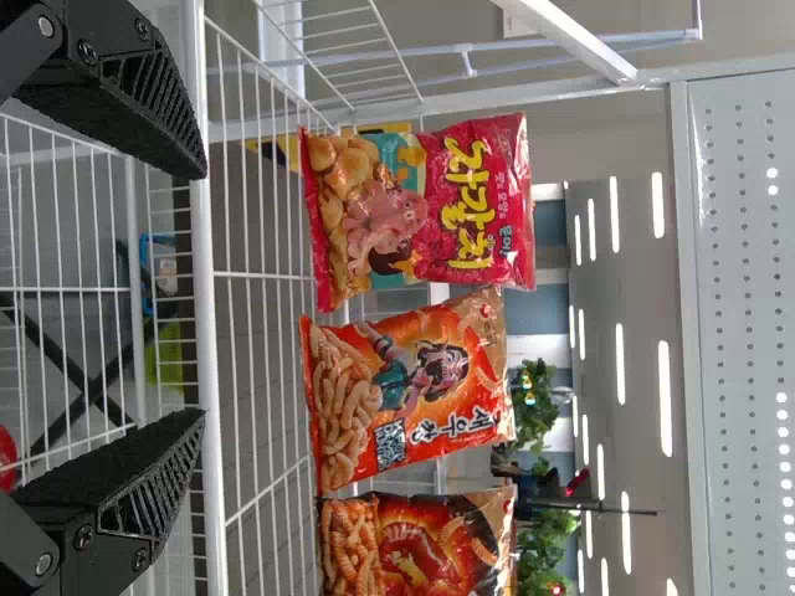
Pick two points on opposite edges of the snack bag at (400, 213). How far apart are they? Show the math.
Actual size ≈ 21.4 cm
Endpoints: (309, 221), (531, 202)
Apparent size = sqrt((531 - 309)^2 + (221 - 202)^2) = 223 px
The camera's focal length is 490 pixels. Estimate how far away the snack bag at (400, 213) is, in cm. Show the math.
Distance from the camera = focal length * actual size / apparent size = 490 * 21.4 / 223 = 47.0 cm
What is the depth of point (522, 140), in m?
0.47
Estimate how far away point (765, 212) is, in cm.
44.5
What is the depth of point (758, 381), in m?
0.45
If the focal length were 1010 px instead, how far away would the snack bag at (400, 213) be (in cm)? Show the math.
Distance from the camera = focal length * actual size / apparent size = 1010 * 21.4 / 223 = 96.9 cm
